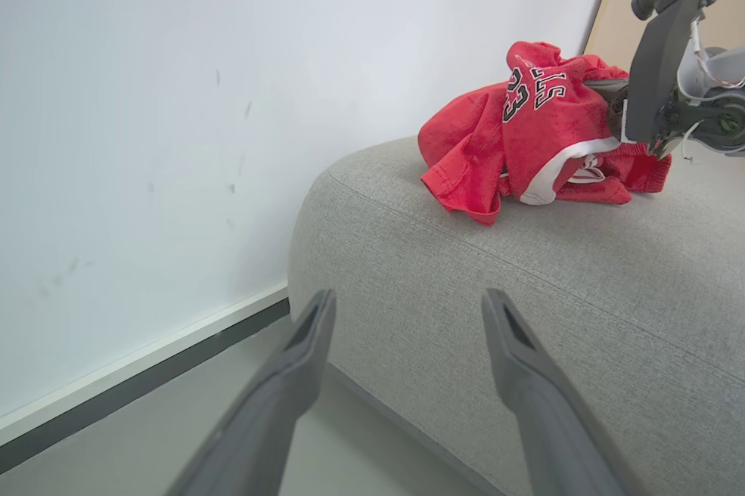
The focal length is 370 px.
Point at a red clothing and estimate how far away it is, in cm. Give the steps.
Location: (524, 125)
Edge pixels: (526, 42), (551, 201)
Size in pixels = √((551 − 526)² + (201 − 42)²) = 161 px
Real size ≈ 13.1 cm
Depth = focal length × real size ÷ size in pixels = 370 × 13.1 ÷ 161 = 30.1 cm
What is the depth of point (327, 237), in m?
0.376
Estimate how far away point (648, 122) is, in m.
0.251
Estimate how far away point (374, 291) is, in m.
0.358
